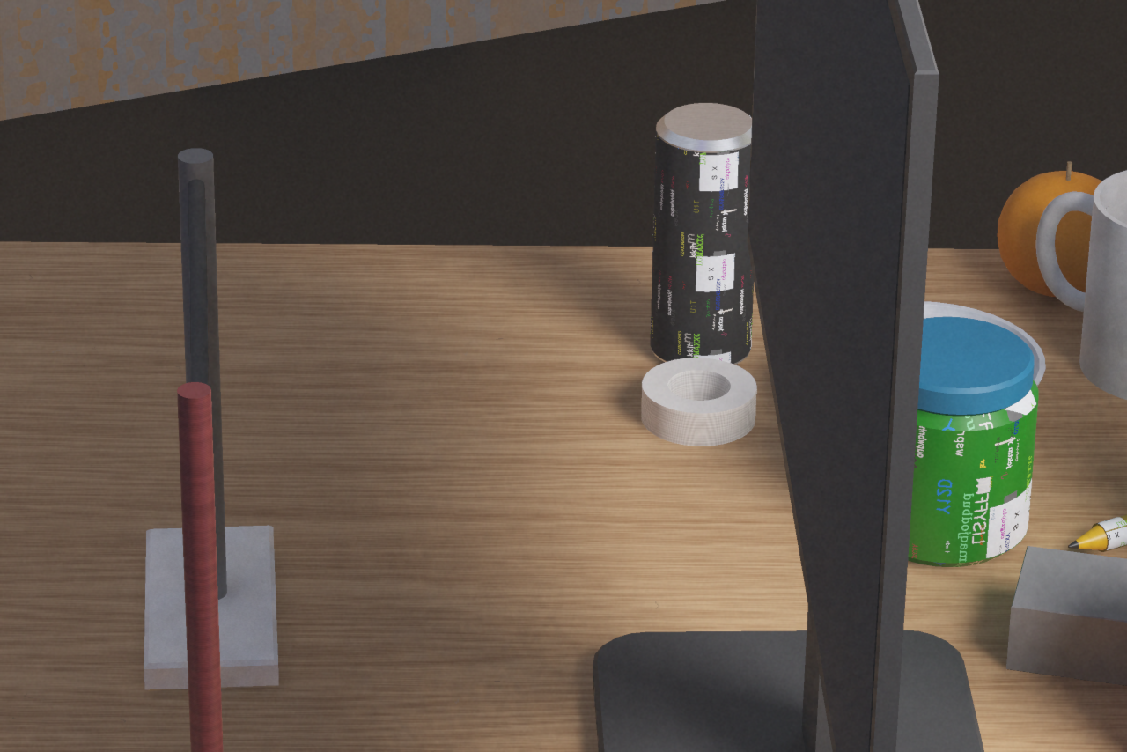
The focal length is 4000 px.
* **range to the jar located at column 972, row 443:** 6.2 ft
* **estimated depth of the can located at column 702, row 235:** 6.7 ft
* **distance from camera to point column 961, row 600:** 6.2 ft
